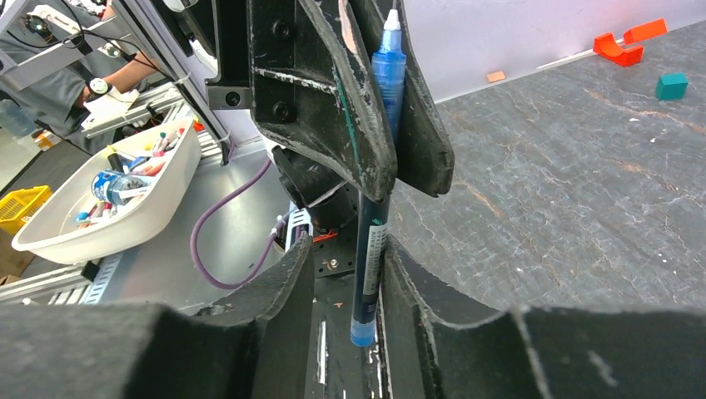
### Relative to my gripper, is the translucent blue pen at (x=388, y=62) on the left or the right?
right

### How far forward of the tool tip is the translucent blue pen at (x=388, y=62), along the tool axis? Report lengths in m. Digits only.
0.013

